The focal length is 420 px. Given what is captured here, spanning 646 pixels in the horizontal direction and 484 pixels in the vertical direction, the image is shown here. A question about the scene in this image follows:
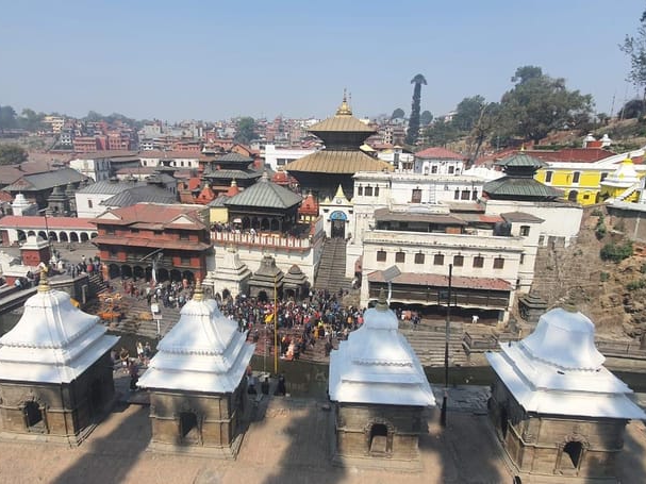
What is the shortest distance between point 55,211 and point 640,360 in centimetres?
5379

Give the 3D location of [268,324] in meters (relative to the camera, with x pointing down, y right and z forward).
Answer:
(4.68, -3.10, 23.78)

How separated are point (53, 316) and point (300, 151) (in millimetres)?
60780

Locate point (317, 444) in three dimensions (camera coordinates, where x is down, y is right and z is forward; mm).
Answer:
(5811, -172, 12159)

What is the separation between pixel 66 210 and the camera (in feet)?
156

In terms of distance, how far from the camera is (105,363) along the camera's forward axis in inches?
520

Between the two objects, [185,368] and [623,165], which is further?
[623,165]

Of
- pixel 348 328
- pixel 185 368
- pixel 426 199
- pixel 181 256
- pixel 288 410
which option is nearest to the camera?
pixel 185 368

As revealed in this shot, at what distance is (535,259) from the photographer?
27.8 m

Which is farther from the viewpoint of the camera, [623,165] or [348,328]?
[623,165]

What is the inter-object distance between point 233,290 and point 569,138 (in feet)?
175

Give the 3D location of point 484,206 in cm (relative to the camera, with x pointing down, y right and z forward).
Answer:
(-266, 1214, 3233)

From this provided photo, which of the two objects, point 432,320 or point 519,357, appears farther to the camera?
point 432,320

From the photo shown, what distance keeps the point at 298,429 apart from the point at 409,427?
3.51 meters

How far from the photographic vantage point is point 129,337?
2501 cm

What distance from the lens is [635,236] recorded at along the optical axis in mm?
29459

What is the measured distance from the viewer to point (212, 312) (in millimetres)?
11834

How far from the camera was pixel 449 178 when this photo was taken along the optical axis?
3517cm

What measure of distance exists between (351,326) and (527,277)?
11.5m

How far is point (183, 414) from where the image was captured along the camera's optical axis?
11636mm

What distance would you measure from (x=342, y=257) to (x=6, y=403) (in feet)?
74.8

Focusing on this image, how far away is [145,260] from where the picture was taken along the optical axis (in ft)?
98.0

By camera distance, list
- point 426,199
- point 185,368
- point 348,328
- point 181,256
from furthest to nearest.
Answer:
1. point 426,199
2. point 181,256
3. point 348,328
4. point 185,368
